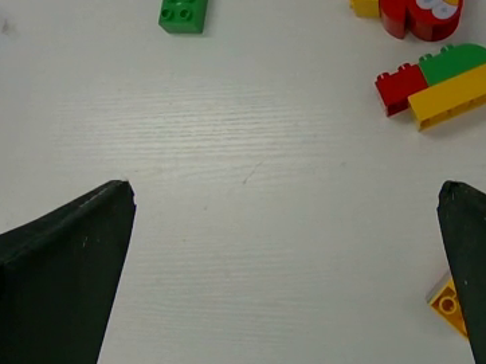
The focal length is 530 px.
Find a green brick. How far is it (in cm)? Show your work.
Location: (187, 4)
Edges: (163, 2), (205, 9)
Size in pixels = √((205 - 163)² + (9 - 2)²) = 43 px
Actual size ≈ 3.5 cm
Depth = focal length · actual size / size in pixels = 530 · 3.5 / 43 = 43.1 cm
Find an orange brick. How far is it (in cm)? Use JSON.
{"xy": [445, 301], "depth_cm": 33.9}
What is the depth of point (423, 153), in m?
0.37
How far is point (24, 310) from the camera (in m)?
0.09
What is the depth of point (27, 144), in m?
0.45
